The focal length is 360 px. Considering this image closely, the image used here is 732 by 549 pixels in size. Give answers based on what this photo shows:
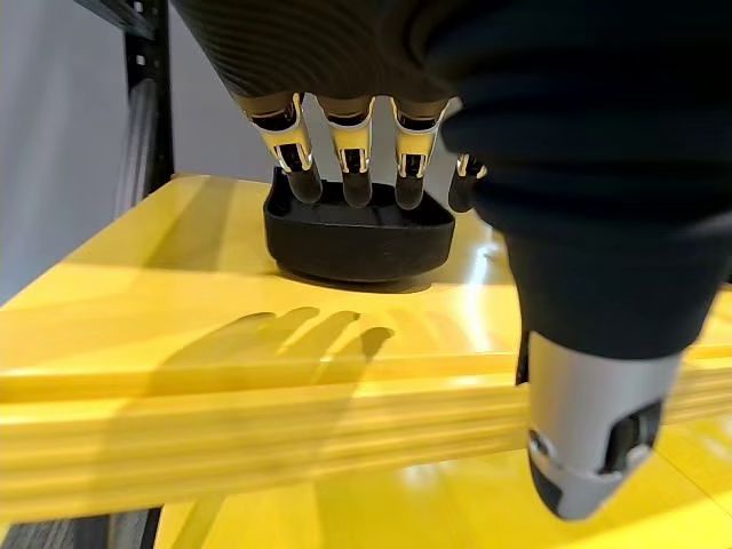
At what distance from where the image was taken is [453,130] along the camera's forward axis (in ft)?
0.216

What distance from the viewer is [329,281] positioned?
9.85 inches

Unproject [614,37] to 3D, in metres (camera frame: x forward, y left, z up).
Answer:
(0.043, -0.029, 0.031)

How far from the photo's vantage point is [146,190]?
538 mm

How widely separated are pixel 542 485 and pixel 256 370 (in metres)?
0.111

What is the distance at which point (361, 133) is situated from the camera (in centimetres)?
17.2

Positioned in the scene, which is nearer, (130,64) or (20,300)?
(20,300)

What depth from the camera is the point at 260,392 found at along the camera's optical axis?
132 mm

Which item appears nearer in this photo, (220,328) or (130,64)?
(220,328)

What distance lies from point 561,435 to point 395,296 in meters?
0.177

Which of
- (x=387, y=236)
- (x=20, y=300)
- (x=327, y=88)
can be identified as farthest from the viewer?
(x=387, y=236)

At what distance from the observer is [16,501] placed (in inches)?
4.29

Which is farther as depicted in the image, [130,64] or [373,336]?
[130,64]

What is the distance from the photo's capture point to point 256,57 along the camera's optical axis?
82 millimetres

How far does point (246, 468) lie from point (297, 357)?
1.84 inches

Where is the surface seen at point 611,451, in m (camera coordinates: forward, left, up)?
(0.066, -0.044, -0.029)

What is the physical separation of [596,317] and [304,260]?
208mm

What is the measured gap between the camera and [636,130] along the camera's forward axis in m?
0.045

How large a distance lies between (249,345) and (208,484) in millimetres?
56

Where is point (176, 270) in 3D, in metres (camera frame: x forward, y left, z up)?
(0.224, 0.123, 0.015)

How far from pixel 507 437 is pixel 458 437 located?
0.030 metres

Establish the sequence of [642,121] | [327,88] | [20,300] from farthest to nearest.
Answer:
[20,300], [327,88], [642,121]

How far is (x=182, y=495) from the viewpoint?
12.8 centimetres
